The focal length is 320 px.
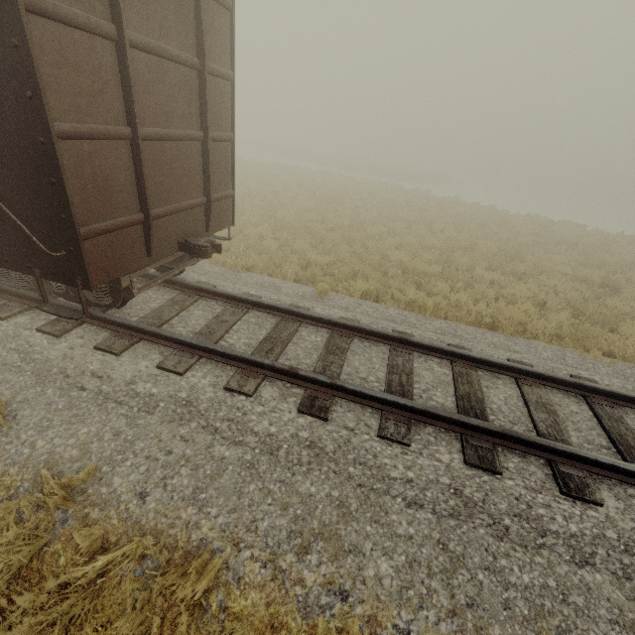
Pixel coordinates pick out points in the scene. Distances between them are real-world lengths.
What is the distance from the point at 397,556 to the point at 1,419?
164 inches

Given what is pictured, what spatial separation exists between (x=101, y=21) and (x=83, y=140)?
1.08 meters

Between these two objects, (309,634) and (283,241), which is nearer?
(309,634)

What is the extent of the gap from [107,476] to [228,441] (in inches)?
45.9

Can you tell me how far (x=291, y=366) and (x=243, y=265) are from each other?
172 inches

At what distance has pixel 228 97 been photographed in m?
5.24

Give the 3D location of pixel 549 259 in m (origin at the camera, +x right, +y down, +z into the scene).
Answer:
(9.58, -2.40, 13.13)

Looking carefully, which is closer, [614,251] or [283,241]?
[283,241]

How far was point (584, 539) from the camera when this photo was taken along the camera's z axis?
3.06 m

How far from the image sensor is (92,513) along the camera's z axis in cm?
289

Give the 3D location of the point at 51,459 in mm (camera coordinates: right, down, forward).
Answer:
(-2666, 1425, 3178)

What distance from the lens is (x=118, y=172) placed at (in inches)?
140

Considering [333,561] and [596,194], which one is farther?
[596,194]

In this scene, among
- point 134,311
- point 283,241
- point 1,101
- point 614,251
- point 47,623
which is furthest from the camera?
point 614,251

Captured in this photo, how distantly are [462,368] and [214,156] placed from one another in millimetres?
5298

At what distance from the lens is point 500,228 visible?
16594mm

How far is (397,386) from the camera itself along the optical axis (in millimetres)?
4449

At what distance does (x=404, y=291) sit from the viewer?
27.8 ft

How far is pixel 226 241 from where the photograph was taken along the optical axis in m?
9.80

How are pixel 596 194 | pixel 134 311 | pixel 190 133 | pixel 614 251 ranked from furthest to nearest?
pixel 596 194, pixel 614 251, pixel 134 311, pixel 190 133

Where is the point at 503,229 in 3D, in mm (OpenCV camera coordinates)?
(9631, -4546, 16438)
